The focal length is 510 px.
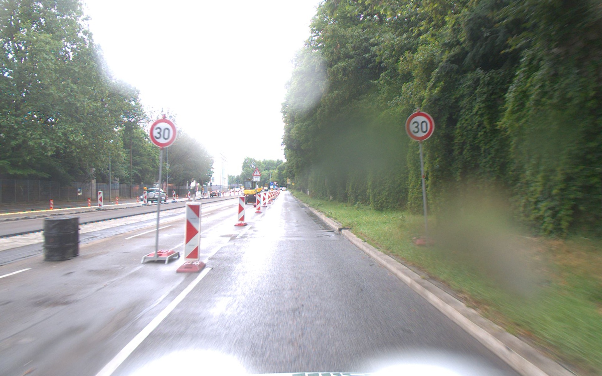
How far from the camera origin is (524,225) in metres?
11.6

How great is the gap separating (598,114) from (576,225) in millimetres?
2111

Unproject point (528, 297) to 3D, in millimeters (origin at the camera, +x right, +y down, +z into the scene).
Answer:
(2534, 1224, 5768)

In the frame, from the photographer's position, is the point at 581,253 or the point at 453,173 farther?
the point at 453,173

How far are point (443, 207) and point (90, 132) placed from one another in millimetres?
46497

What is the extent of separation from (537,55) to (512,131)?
1.67 meters

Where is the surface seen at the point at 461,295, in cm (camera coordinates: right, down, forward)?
(203, 138, 663)

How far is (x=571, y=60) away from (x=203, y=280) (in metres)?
8.22

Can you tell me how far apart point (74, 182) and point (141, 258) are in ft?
205

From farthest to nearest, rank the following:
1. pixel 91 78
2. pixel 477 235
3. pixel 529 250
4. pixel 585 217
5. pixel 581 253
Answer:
pixel 91 78 → pixel 477 235 → pixel 585 217 → pixel 529 250 → pixel 581 253

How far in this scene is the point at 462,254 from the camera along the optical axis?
9497 millimetres

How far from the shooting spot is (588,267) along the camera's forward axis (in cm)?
721

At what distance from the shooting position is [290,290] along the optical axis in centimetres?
770

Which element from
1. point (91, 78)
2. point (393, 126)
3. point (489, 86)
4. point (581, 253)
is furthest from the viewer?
point (91, 78)

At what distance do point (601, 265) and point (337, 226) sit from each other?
14.2 meters

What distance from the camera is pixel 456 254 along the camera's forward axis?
926 centimetres

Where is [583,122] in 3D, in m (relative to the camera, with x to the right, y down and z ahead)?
(5.28, -1.14, 9.64)

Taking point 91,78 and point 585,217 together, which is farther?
point 91,78

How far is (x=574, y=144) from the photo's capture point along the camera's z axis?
960 centimetres

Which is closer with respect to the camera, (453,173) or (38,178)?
(453,173)

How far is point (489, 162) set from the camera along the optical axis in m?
13.9

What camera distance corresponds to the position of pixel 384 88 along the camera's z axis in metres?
30.5

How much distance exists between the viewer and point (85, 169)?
63114 millimetres
